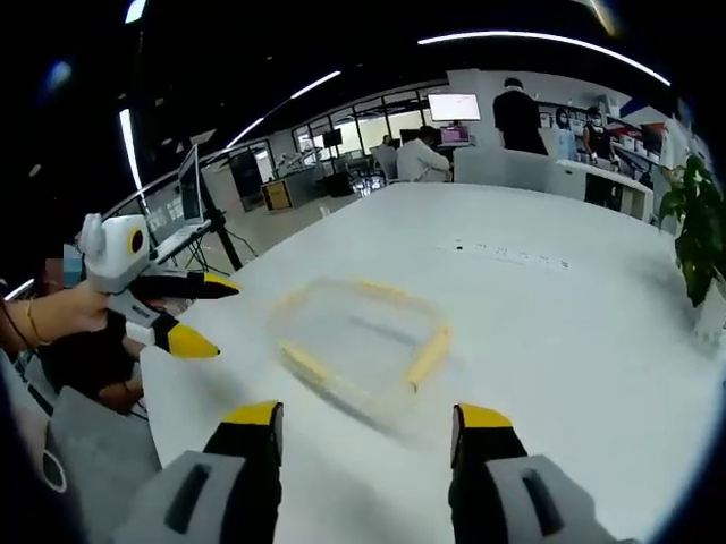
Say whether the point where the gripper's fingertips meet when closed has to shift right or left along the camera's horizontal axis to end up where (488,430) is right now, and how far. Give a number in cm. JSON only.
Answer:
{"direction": "right", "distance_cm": 3.8}

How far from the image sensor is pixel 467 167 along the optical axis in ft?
2.766

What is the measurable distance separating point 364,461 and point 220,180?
6268mm

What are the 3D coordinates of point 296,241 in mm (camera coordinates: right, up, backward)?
(-192, 132, -641)

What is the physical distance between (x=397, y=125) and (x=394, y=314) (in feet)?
17.219

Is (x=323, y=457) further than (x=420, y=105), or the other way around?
(x=420, y=105)

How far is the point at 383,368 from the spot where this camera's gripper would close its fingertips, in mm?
123

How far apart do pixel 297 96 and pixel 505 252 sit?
4994 millimetres

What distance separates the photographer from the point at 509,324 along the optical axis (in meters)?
0.251

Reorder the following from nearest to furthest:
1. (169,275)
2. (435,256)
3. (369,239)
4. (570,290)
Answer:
1. (169,275)
2. (570,290)
3. (435,256)
4. (369,239)

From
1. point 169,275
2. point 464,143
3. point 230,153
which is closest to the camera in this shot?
point 169,275

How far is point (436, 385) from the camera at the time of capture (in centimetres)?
21.6

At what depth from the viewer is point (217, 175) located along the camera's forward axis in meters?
4.464

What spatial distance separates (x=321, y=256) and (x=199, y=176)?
429mm

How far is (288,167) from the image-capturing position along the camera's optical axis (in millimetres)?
4434

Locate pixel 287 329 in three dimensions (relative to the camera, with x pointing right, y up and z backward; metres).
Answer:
(-0.114, -0.059, -0.335)

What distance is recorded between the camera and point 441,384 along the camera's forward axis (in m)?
0.215

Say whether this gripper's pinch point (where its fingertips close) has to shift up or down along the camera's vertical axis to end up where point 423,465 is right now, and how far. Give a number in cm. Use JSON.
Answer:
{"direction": "down", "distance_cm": 9.0}

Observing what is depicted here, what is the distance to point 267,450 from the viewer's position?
0.065 m

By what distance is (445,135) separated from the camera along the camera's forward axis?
231.5cm

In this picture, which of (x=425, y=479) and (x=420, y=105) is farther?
(x=420, y=105)

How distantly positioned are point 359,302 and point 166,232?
5821 millimetres

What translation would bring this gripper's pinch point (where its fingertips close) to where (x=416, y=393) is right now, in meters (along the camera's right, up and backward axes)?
(0.039, -0.047, -0.086)

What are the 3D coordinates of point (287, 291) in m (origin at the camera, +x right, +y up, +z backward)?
(-0.143, -0.005, -0.424)

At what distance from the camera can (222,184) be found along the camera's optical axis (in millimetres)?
4627

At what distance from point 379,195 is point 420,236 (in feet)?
1.514

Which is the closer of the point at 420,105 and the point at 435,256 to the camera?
the point at 435,256
